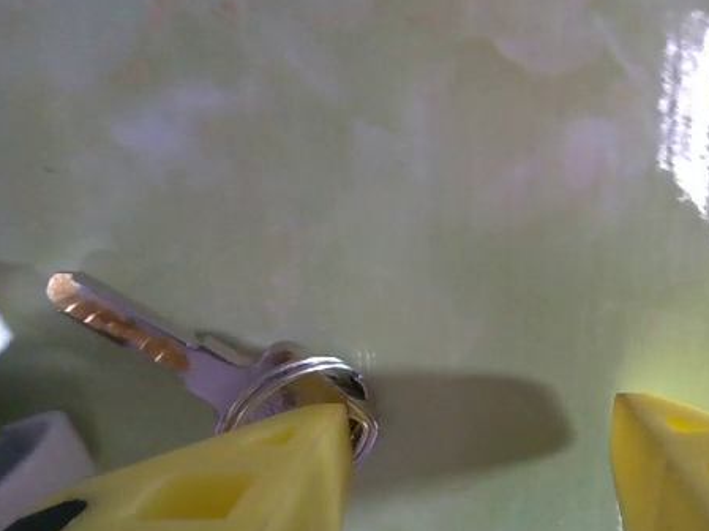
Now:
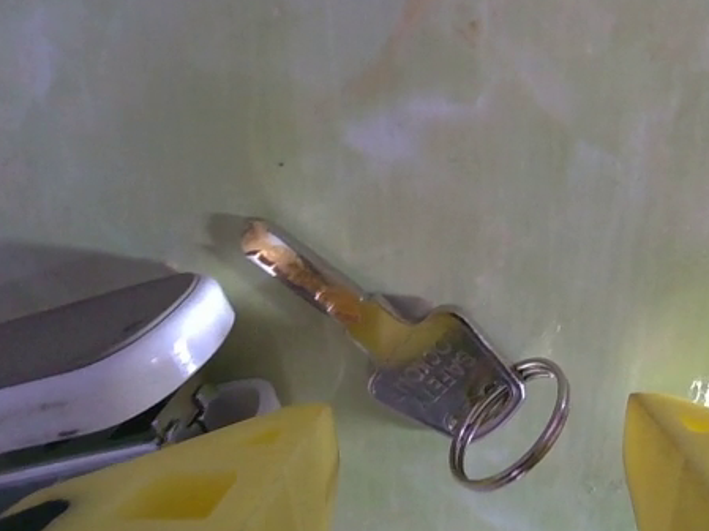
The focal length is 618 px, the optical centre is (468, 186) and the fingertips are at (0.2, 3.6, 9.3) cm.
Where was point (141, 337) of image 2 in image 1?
out of view
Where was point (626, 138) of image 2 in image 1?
[403, 114]
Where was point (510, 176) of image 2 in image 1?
[291, 164]
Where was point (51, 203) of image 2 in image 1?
out of view
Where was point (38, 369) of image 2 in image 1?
out of view
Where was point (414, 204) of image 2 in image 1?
[196, 203]
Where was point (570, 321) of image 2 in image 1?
[378, 316]
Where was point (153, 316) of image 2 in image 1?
out of view
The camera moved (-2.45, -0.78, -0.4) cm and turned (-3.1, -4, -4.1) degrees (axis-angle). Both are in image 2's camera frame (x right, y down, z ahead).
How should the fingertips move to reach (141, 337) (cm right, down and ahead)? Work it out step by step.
Match in image 1: out of view, so can't triangulate
Depth ≈ 8.4 cm
Right of the camera = (x − centre x) × depth ÷ focal length = (141 − 468) × 8.4 ÷ 618 = -4.4 cm
Down from the camera = (y − centre y) × depth ÷ focal length = (337 − 186) × 8.4 ÷ 618 = 2.1 cm
From the fingertips = (right, down, depth) − fingertips = (-4.4, 2.1, 8.4) − (0.2, 3.6, 9.3) = (-4.6, -1.5, -0.9) cm
If I closed now, would that point be between the fingertips? no
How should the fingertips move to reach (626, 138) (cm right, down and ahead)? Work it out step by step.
Match in image 1: (403, 114)
Lens distortion: small
Corrected for the turn = (403, 114) rotated by (3.1, 4, 4.1) degrees = (453, 77)
Parallax in x = 453 − 626 = -173 px
Pixels from centre = 453 − 468 = -15 px
Depth = (focal length × move right − pixels from centre × move ahead) ÷ parallax = (618 × (-2.45) − (-15) × (-0.4)) ÷ (-173) = (-1514.1 − 6) ÷ (-173) = -1520.1 ÷ (-173) = 8.8 cm
Right of the camera = (x − centre x) × depth ÷ focal length = (626 − 468) × 8.8 ÷ 618 = 2.2 cm
Down from the camera = (y − centre y) × depth ÷ focal length = (138 − 186) × 8.8 ÷ 618 = -0.7 cm
From the fingertips = (right, down, depth) − fingertips = (2.2, -0.7, 8.8) − (0.2, 3.6, 9.3) = (2.0, -4.3, -0.5) cm
If I closed now, would that point be between the fingertips? no
